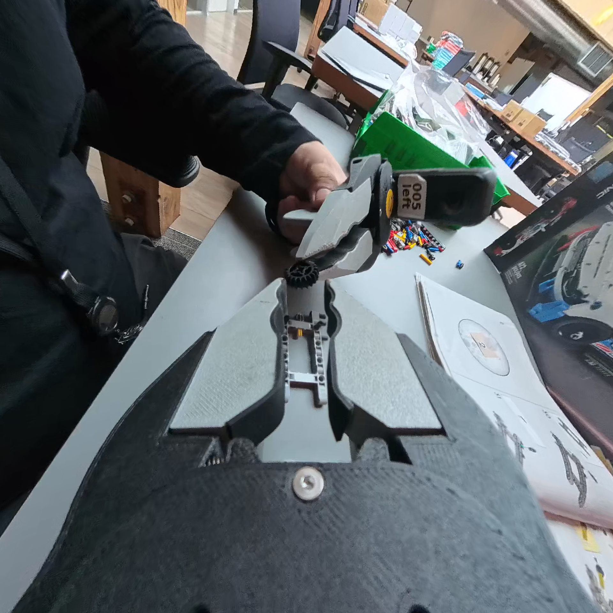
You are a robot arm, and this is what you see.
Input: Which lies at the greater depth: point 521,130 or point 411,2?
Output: point 411,2
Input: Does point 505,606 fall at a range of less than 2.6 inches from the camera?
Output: Yep
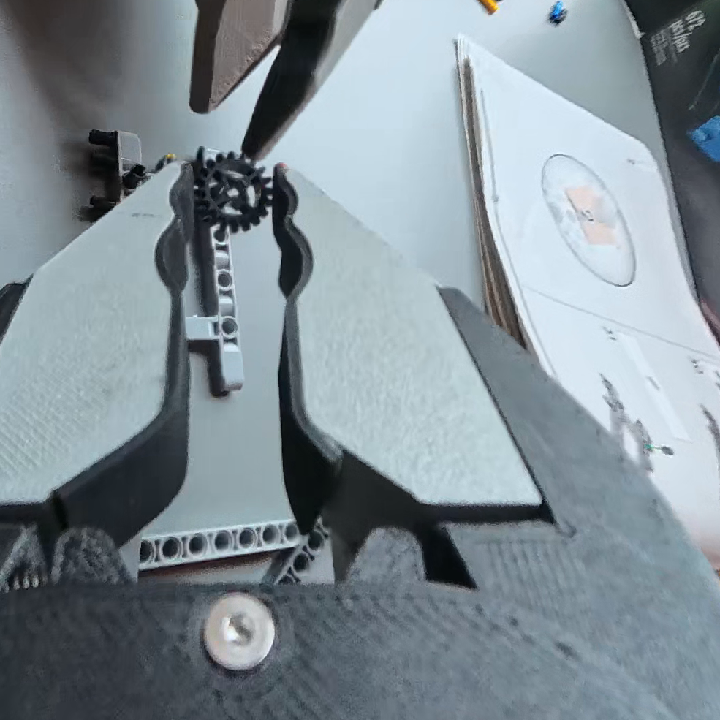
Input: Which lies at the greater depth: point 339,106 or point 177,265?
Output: point 339,106
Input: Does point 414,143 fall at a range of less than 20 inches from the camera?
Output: Yep
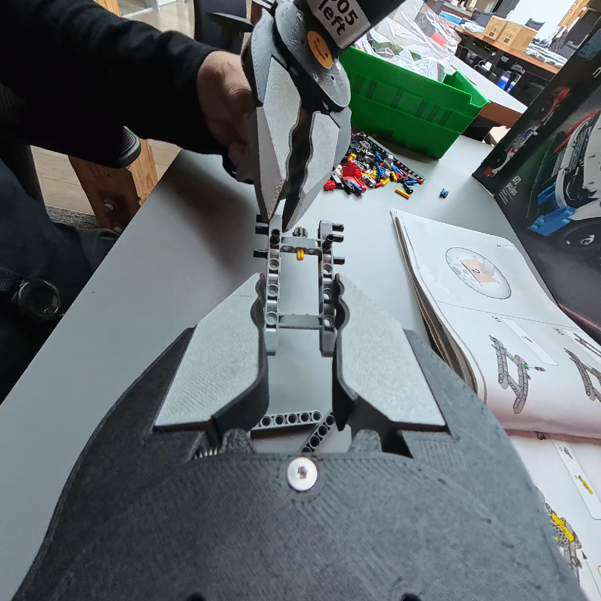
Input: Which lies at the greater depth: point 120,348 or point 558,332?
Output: point 558,332
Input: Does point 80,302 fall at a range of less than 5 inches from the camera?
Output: Nope
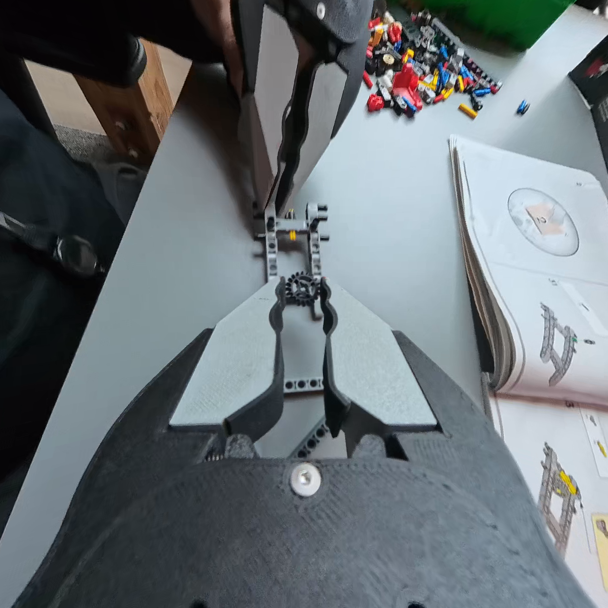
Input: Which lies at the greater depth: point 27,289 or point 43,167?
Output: point 43,167
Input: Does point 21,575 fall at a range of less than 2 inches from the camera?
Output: Nope
